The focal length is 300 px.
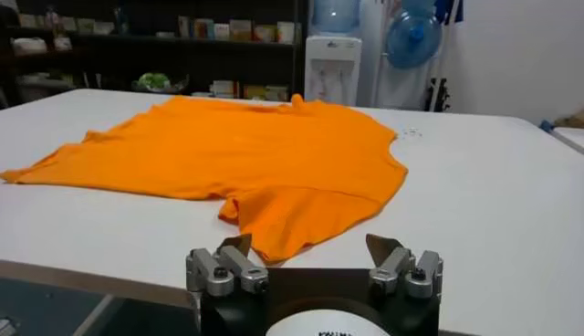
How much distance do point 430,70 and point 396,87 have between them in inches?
8.59

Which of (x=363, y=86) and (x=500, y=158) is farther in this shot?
(x=363, y=86)

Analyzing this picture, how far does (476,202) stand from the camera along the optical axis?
1.322 feet

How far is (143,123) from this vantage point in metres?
0.62

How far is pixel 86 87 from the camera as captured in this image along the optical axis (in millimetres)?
2235

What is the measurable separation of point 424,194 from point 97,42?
8.411ft

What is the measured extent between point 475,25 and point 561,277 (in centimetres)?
189.2

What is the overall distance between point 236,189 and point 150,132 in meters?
0.28

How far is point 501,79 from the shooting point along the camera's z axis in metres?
1.82

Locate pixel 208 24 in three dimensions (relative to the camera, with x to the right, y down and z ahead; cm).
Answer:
(-55.4, -96.3, 193.2)

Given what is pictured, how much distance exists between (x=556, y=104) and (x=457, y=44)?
0.72 meters

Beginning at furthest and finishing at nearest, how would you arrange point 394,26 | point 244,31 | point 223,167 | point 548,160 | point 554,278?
point 244,31 > point 394,26 > point 548,160 > point 223,167 > point 554,278

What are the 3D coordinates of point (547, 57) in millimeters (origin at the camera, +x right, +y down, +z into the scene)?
(1470, -672, 1724)

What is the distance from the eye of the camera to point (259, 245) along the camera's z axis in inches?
12.09

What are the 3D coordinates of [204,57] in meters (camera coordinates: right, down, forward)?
(-0.617, -0.802, 2.069)

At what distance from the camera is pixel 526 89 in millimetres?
1820

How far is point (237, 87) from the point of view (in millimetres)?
2058

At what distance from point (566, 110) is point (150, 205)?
2.39 metres

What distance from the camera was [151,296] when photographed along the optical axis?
27.5cm

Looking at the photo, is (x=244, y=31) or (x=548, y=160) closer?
(x=548, y=160)

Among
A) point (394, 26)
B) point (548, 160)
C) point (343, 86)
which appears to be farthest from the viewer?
point (343, 86)

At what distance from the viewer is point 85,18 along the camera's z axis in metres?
2.10

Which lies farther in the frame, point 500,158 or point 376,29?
point 376,29
